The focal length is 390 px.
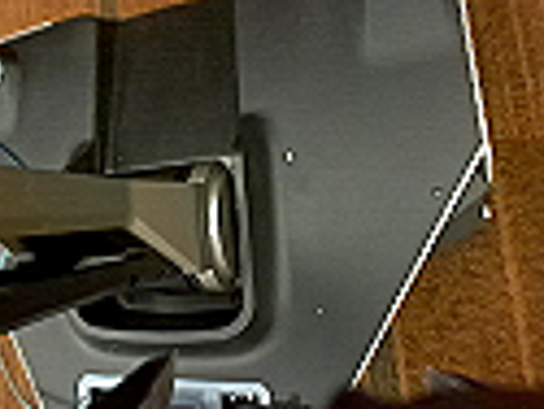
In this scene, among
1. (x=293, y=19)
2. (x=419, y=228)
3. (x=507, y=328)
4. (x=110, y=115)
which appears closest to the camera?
(x=419, y=228)

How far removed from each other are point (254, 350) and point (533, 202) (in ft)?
1.62

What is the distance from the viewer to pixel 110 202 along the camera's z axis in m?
0.26

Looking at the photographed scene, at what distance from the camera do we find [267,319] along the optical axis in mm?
365

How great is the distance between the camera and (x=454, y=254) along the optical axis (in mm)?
636

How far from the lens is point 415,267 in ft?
1.17

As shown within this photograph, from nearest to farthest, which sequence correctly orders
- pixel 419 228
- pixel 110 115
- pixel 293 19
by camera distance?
pixel 419 228 → pixel 293 19 → pixel 110 115

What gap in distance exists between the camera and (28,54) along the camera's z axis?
50.5cm

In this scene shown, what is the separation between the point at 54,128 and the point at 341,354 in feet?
1.41

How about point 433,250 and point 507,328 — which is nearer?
point 433,250

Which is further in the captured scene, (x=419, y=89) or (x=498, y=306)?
(x=498, y=306)

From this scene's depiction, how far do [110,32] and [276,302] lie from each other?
0.41m

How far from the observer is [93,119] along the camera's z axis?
0.47m

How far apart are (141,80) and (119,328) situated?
0.30m

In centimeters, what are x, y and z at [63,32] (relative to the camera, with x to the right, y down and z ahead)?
(-27.5, -22.7, 49.5)

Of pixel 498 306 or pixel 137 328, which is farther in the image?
pixel 498 306

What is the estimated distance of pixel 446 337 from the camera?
0.64m

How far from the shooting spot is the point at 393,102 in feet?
1.25

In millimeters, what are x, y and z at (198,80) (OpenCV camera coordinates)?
(-88, -147, 459)

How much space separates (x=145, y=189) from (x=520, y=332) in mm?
606

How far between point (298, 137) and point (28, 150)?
0.35 meters

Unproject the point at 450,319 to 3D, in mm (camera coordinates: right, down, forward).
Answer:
(277, 181, 639)

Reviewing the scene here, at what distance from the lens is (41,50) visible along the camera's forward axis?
0.50m
